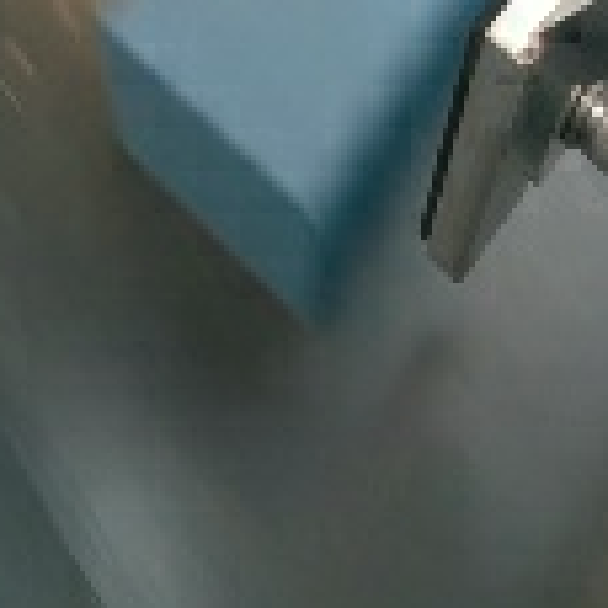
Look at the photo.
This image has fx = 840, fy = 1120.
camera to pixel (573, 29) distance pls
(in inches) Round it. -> 4 inches
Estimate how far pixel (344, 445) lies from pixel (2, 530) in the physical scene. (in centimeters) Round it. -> 6 centimeters
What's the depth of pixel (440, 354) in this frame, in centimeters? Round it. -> 16 centimeters
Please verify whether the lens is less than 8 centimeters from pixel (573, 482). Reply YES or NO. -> NO
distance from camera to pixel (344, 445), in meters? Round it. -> 0.15 meters
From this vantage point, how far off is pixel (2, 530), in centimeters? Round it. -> 13 centimeters
